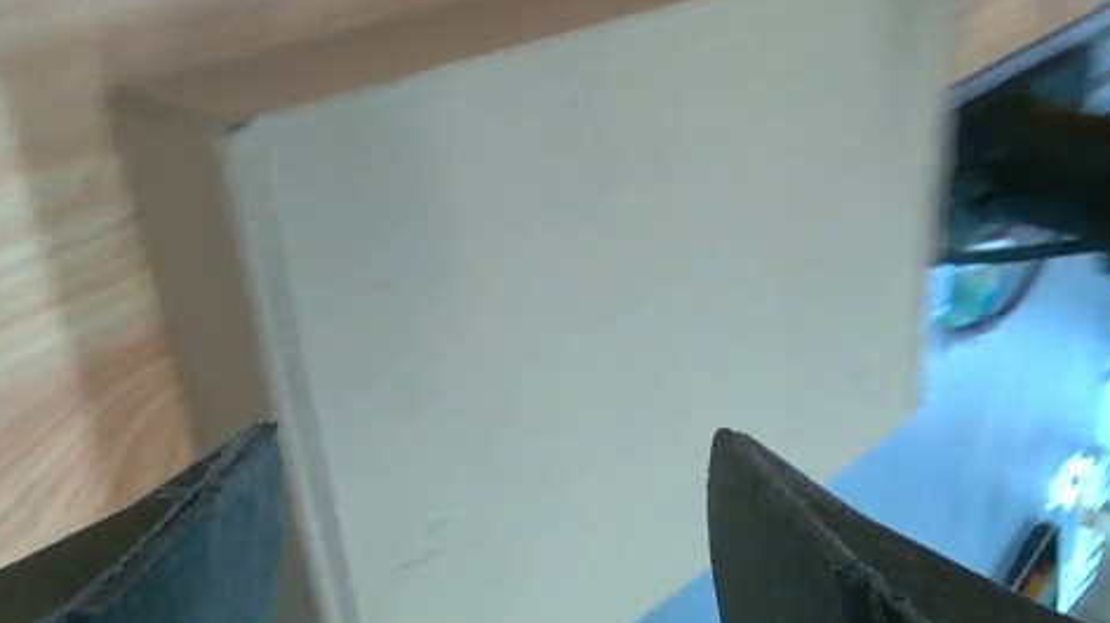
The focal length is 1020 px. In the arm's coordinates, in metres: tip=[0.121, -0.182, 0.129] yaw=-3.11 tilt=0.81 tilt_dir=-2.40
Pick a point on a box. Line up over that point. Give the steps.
Box: pixel (593, 292)
Going straight down, the gripper lands at: (259, 295)
Error right in the picture: about 0.091 m
Error up in the picture: about -0.021 m
Picture right, in the arm's axes = (cos(yaw), sin(yaw)) = (cos(-3.11), sin(-3.11)) = (-1.000, -0.032)
Picture up, in the arm's axes = (-sin(yaw), cos(yaw)) = (0.032, -1.000)
Move = error right * picture right + error up * picture up = 0.091 * (-1.000, -0.032) + (-0.021) * (0.032, -1.000) = (-0.092, 0.018) m
Target = tip + move = (0.121, -0.182) + (-0.092, 0.018) = (0.029, -0.164) m
Length of the move = sqrt((-0.092)^2 + 0.018^2) = 0.094 m
Lined up before the move (within 0.02 m)? 0.094 >= 0.02, so no
